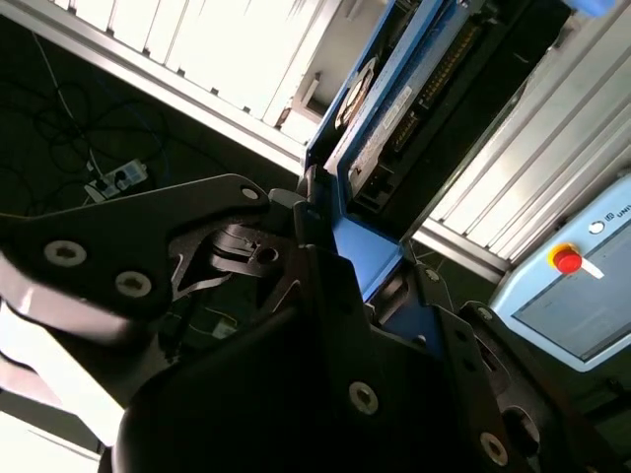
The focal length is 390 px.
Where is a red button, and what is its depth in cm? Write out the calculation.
Position in the image: (568, 261)
Edges: (567, 248), (567, 273)
Apparent size = 273 - 248 = 25 px
Real size ≈ 3.0 cm
Distance from the camera = focal length * real size / apparent size = 390 * 3.0 / 25 = 46.8 cm
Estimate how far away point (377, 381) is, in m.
0.070
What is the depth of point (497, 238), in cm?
51.8
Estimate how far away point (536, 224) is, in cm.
50.4
